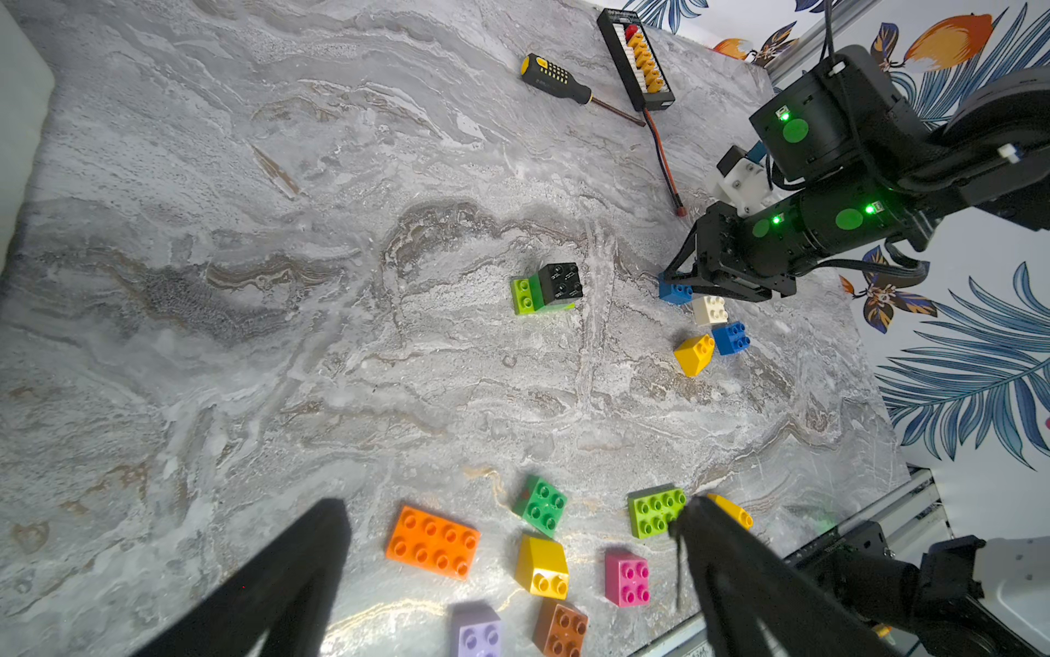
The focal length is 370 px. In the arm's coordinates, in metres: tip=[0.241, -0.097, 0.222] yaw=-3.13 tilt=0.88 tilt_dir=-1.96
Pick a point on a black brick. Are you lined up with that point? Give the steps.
Black brick: at (559, 280)
Spot straight below the gripper: (400, 467)
Offset right in the picture ≈ 0.122 m
Offset up in the picture ≈ 0.148 m
Picture right, in the arm's axes = (cos(yaw), sin(yaw)) = (cos(-3.13), sin(-3.13)) = (-1.000, -0.012)
Picture up, in the arm's axes = (-sin(yaw), cos(yaw)) = (0.012, -1.000)
Move = offset right * picture right + offset up * picture up = 0.122 * (-1.000, -0.012) + 0.148 * (0.012, -1.000) = (-0.120, -0.149) m
New position = tip + move = (0.241, -0.097) + (-0.120, -0.149) = (0.121, -0.246) m
Distance to move = sqrt((-0.120)^2 + (-0.149)^2) = 0.191 m
Lined up (within 0.02 m)? 0.191 >= 0.02, so no
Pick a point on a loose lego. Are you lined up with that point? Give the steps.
Loose lego: at (435, 541)
Spot straight below the gripper: (400, 467)
Offset right in the picture ≈ 0.027 m
Offset up in the picture ≈ -0.048 m
Picture right, in the arm's axes = (cos(yaw), sin(yaw)) = (cos(-3.13), sin(-3.13)) = (-1.000, -0.012)
Picture up, in the arm's axes = (-sin(yaw), cos(yaw)) = (0.012, -1.000)
Move = offset right * picture right + offset up * picture up = 0.027 * (-1.000, -0.012) + (-0.048) * (0.012, -1.000) = (-0.028, 0.048) m
New position = tip + move = (0.241, -0.097) + (-0.028, 0.048) = (0.213, -0.049) m
Distance to move = sqrt((-0.028)^2 + 0.048^2) = 0.056 m
Lined up (within 0.02 m)? 0.056 >= 0.02, so no
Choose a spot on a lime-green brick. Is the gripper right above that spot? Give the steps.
Lime-green brick: at (525, 293)
Spot straight below the gripper: (400, 467)
Offset right in the picture ≈ 0.103 m
Offset up in the picture ≈ 0.145 m
Picture right, in the arm's axes = (cos(yaw), sin(yaw)) = (cos(-3.13), sin(-3.13)) = (-1.000, -0.012)
Picture up, in the arm's axes = (-sin(yaw), cos(yaw)) = (0.012, -1.000)
Move = offset right * picture right + offset up * picture up = 0.103 * (-1.000, -0.012) + 0.145 * (0.012, -1.000) = (-0.101, -0.146) m
New position = tip + move = (0.241, -0.097) + (-0.101, -0.146) = (0.140, -0.243) m
Distance to move = sqrt((-0.101)^2 + (-0.146)^2) = 0.178 m
Lined up (within 0.02 m)? 0.178 >= 0.02, so no
